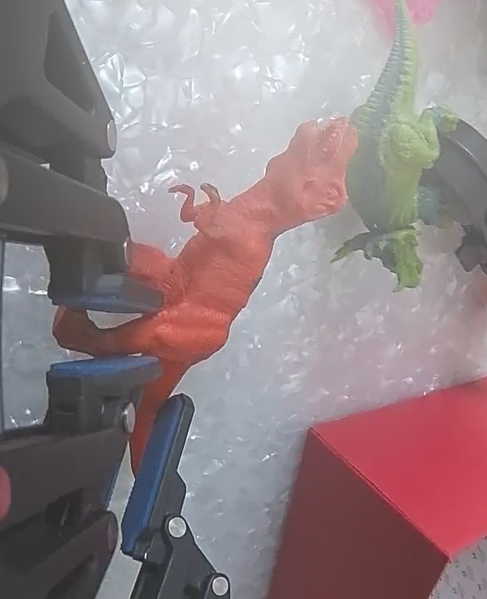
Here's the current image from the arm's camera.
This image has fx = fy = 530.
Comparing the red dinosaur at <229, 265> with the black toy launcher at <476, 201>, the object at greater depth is the black toy launcher.
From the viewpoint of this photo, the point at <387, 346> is 29.2 centimeters away.
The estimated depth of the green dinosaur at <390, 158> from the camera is 19.2 centimeters.
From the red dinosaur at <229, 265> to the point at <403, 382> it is 19.8 centimeters.
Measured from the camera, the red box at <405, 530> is 21.6 centimeters away.
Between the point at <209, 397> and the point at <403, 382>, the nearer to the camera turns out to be the point at <209, 397>.
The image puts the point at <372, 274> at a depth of 26.3 centimeters.
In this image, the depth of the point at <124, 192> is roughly 18.4 centimeters.
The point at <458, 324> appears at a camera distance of 32.2 centimeters.
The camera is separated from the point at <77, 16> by 15.0 centimeters.
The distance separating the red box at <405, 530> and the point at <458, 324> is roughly 15.3 centimeters.
